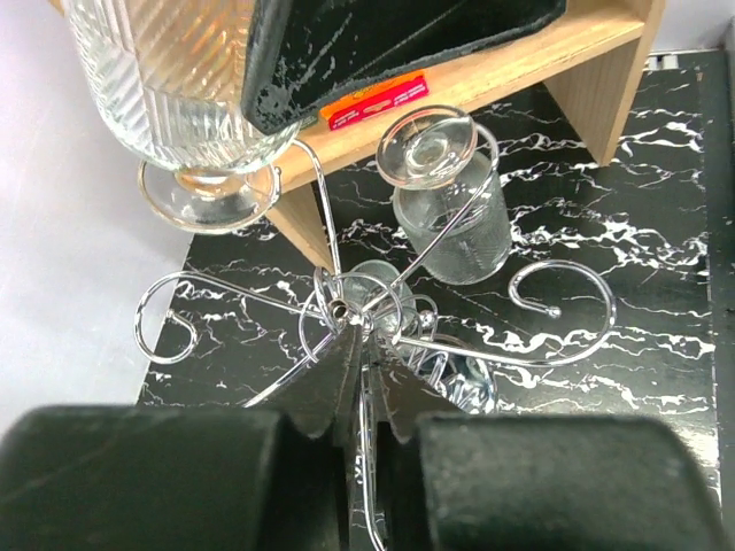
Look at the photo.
depth difference (pixel x=187, y=347 farther than pixel x=430, y=392) ... 55cm.
depth difference (pixel x=275, y=214 farther than pixel x=269, y=111) ... 35cm.
depth difference (pixel x=605, y=74 farther than pixel x=60, y=421) ... 44cm.
depth to pixel x=332, y=173 ... 69cm.
